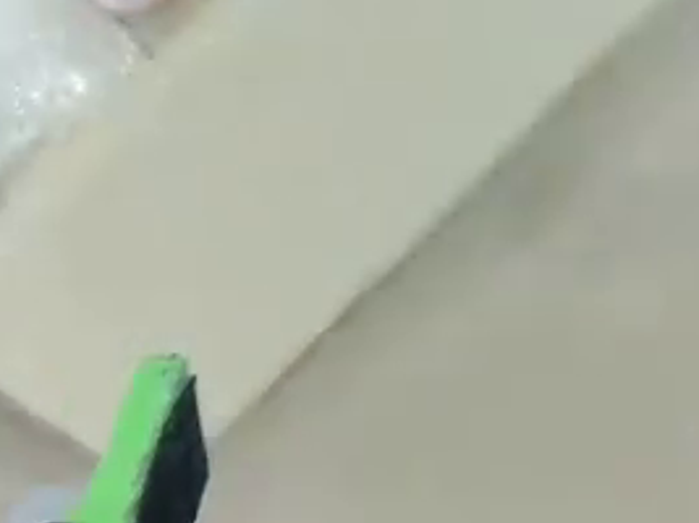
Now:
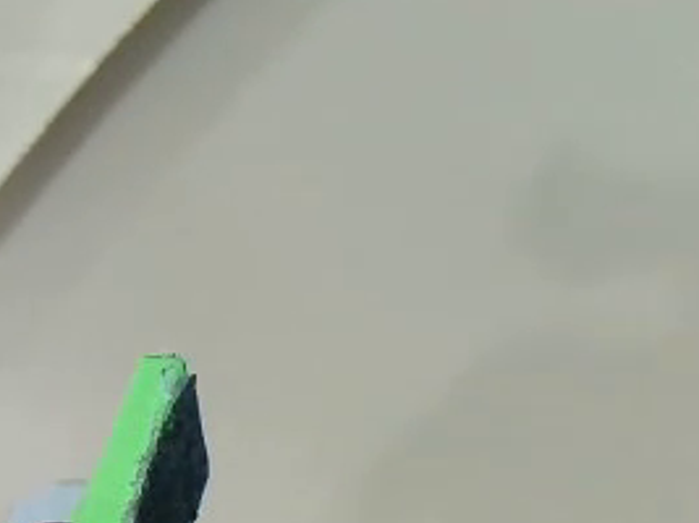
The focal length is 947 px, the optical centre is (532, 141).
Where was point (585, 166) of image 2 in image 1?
[589, 329]
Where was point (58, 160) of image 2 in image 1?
hidden
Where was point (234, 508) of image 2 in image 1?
out of view
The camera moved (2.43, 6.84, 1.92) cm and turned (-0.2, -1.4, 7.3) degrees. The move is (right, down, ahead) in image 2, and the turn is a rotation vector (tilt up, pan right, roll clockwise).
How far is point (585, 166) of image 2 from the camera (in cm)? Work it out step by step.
Same point in image 1: (589, 329)
Lens distortion: small
With the camera's turn undone = (589, 329) rotated by (0.2, 1.4, -7.3) degrees = (635, 316)
Shift in y = 316 - 166 = 150 px
Pixels from centre = 316 - 141 = 175 px
Depth = (focal length · move down - pixels from centre · move ahead) / shift = (947 · 6.84 - 175 · 1.92) / 150 = (6477.48 - 336) / 150 = 6141.48 / 150 = 40.9 cm
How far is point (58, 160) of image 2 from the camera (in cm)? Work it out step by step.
Same point in image 1: hidden, so can't triangulate
Estimated depth ≈ 35.1 cm
